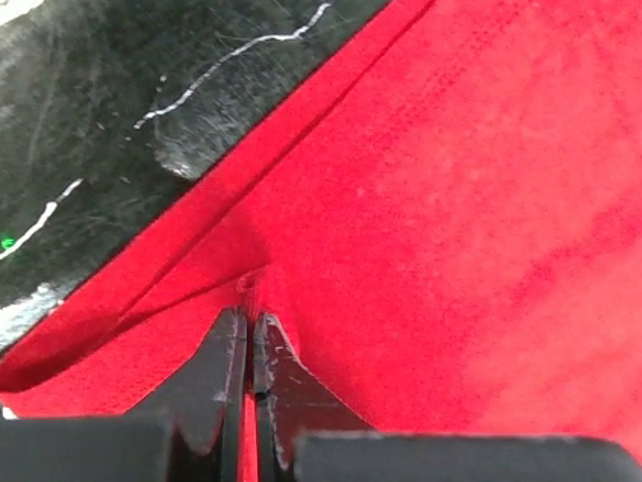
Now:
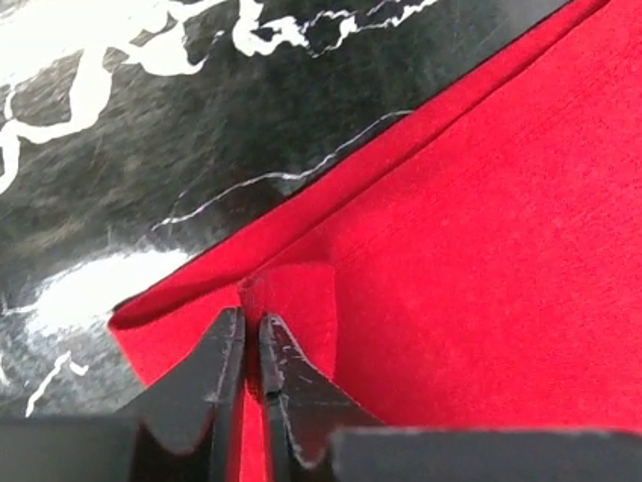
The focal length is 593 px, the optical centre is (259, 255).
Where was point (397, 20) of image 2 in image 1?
out of view
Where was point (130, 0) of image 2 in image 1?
out of view
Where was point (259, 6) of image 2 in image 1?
out of view
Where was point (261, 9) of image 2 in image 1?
out of view
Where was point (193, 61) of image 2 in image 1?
out of view
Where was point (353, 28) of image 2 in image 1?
out of view
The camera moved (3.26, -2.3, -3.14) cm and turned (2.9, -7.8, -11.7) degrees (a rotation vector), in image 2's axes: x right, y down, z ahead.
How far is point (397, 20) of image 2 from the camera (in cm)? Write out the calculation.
Match in image 1: out of view, so can't triangulate
Depth ≈ 19.3 cm
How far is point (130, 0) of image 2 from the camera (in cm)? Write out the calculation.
Match in image 1: out of view, so can't triangulate
Depth ≈ 18.3 cm
